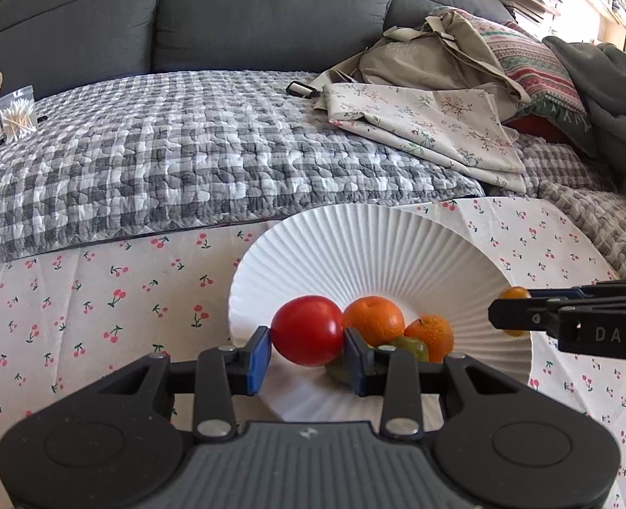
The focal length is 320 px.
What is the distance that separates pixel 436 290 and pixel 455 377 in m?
0.18

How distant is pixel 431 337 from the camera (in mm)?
189

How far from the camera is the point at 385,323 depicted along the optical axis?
0.626 ft

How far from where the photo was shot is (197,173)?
288 millimetres

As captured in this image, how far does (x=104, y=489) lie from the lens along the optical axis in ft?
0.12

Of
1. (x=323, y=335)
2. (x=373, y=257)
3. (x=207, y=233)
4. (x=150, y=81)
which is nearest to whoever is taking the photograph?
(x=323, y=335)

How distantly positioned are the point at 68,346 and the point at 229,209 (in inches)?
7.48

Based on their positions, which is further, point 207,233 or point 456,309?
point 207,233

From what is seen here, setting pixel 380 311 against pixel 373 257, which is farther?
pixel 373 257

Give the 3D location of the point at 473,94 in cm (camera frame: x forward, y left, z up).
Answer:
(46.0, -28.4, 28.2)

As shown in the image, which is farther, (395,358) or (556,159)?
(556,159)

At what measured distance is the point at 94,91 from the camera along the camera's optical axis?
0.49 metres

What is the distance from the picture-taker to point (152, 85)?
508mm

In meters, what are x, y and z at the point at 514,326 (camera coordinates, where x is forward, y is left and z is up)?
(0.150, -0.112, -0.039)

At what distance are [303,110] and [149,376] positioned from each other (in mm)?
407

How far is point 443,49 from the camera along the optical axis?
0.54 meters

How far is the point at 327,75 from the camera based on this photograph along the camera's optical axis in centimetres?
59.6

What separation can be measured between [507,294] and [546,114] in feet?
1.89

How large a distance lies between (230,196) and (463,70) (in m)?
0.56

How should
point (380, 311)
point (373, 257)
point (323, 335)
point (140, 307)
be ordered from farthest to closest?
point (373, 257)
point (140, 307)
point (380, 311)
point (323, 335)

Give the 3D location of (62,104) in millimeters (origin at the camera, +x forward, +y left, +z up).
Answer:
(443, 504, 307)

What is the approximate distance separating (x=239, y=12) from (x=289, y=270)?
672 mm

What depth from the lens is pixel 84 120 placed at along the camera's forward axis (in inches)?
13.31
